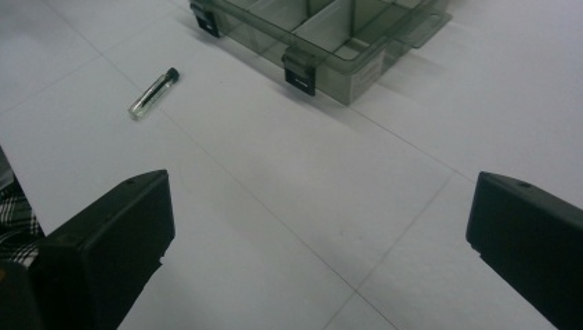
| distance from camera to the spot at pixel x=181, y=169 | 0.203 meters |
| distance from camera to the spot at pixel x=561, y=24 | 0.231 meters |
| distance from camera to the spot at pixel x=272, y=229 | 0.173 meters |
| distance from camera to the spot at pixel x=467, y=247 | 0.155 meters |
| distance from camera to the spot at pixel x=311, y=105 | 0.218 meters |
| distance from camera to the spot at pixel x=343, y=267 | 0.158 meters |
